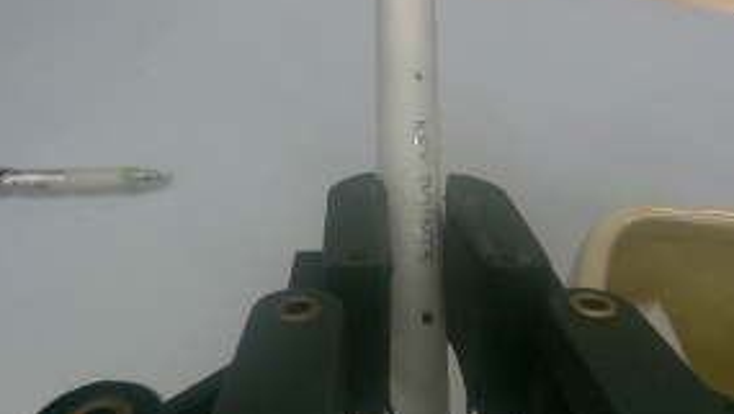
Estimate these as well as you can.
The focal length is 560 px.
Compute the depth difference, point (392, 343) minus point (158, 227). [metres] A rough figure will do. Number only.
-0.19
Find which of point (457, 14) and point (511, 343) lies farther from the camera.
point (457, 14)
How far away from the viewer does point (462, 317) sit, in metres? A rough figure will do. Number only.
0.09
